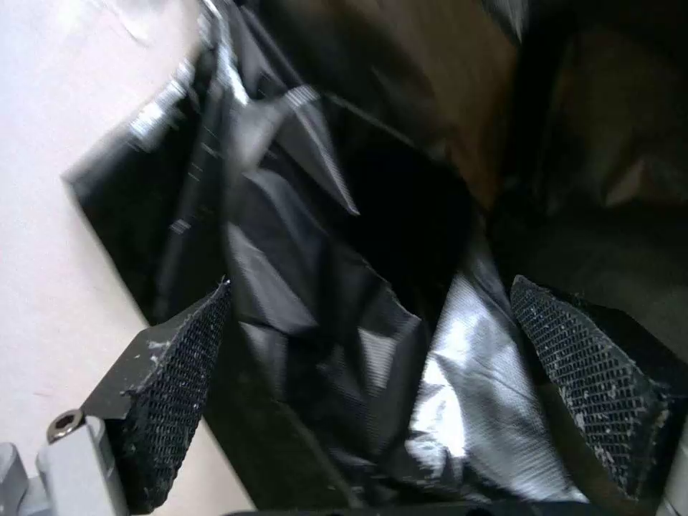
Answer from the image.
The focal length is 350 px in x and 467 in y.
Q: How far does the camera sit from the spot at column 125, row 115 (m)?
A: 0.234 meters
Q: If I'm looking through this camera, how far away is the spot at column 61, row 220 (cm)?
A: 22.5 centimeters
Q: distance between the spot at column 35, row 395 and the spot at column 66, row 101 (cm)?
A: 14.9 centimeters
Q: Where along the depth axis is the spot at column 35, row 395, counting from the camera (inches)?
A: 9.2 inches
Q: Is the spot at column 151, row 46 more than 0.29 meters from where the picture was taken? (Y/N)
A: N
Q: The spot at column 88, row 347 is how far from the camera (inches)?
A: 9.6 inches
